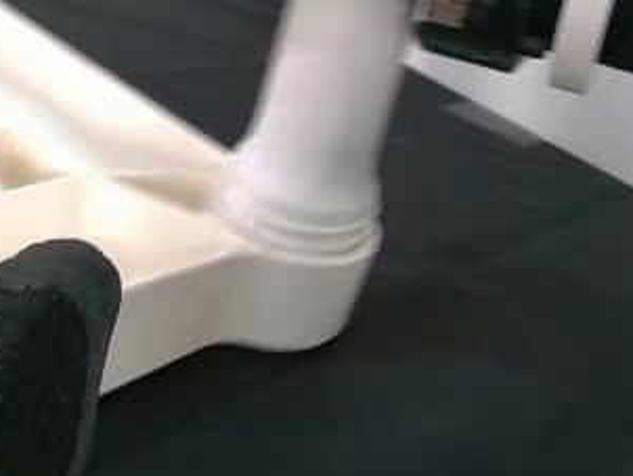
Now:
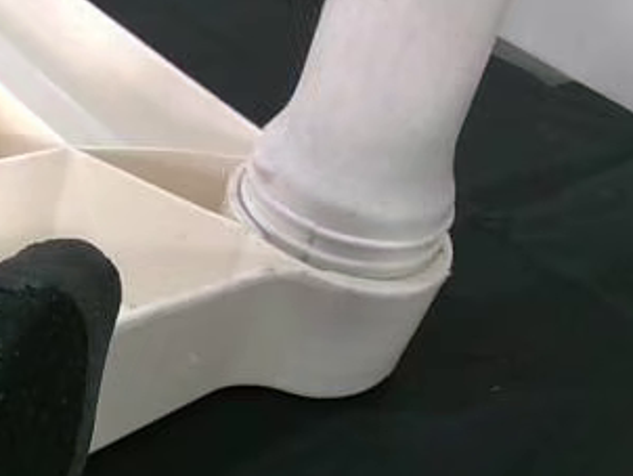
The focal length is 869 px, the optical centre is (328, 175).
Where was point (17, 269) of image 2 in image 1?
on the gripper
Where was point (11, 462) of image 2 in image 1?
on the gripper
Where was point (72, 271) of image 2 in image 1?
on the gripper
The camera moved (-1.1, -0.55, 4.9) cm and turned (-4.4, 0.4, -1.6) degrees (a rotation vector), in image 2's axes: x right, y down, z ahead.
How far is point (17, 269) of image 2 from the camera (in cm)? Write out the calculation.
Same point in image 1: it moves with the camera, so can't triangulate
Depth by eye: about 8.5 cm
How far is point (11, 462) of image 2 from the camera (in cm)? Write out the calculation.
Same point in image 1: it moves with the camera, so can't triangulate
Depth by eye: about 7.0 cm
